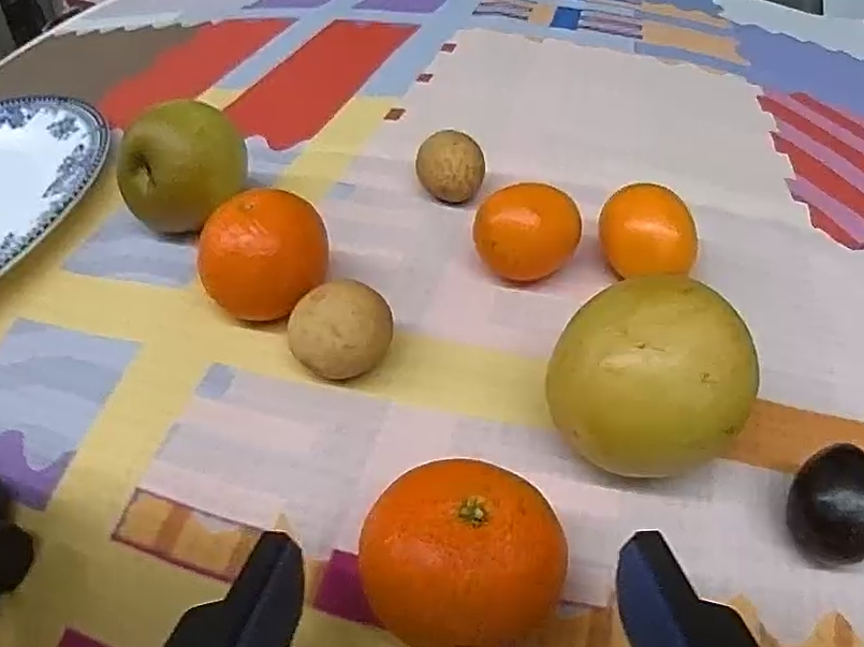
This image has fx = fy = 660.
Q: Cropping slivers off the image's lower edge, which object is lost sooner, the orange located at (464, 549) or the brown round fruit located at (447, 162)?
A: the orange
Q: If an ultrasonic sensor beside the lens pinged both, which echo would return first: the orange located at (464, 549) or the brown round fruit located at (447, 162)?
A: the orange
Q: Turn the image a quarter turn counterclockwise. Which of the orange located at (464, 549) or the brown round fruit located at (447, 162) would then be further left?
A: the brown round fruit
